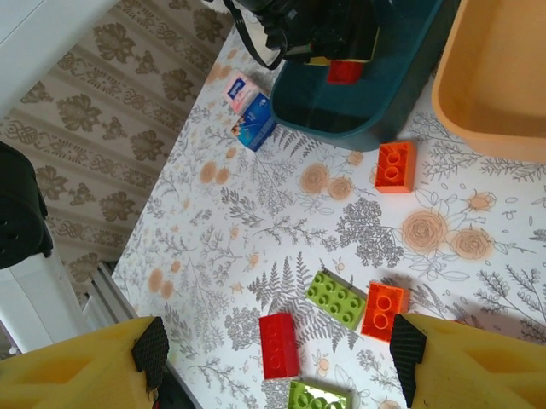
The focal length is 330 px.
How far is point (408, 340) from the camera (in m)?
0.084
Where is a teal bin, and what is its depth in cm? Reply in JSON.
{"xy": [361, 115], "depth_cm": 39.5}
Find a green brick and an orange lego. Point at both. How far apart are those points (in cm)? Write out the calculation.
Green brick: at (333, 297), depth ≈ 34.0 cm
Orange lego: at (395, 175), depth ≈ 33.7 cm
Difference across the image ≈ 14.0 cm
Depth difference = 34.0 − 33.7 = 0.3 cm
Total distance = √(difference across the image² + depth difference²) = √(14.0² + 0.3²) = 14.0 cm
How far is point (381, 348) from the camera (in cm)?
30.5
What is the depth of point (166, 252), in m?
0.562
